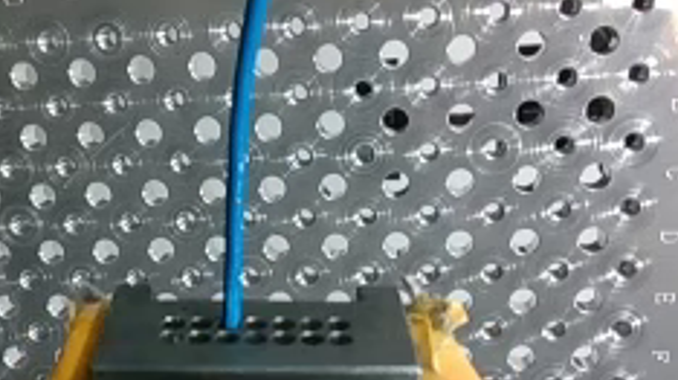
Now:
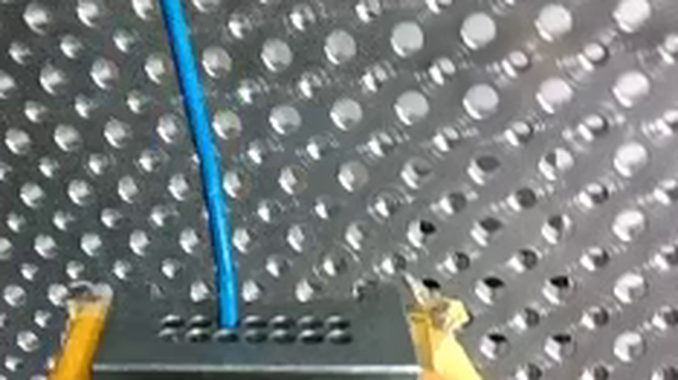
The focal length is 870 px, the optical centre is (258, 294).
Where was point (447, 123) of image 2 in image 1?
out of view
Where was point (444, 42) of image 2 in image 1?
out of view
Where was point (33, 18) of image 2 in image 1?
out of view
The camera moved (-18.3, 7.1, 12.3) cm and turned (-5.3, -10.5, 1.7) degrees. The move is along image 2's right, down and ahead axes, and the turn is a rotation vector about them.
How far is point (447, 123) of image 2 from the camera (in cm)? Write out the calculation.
Same point in image 1: out of view, so can't triangulate
Depth by eye ≈ 26.0 cm
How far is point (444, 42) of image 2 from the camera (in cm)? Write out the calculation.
Same point in image 1: out of view, so can't triangulate
Depth by eye ≈ 25.1 cm
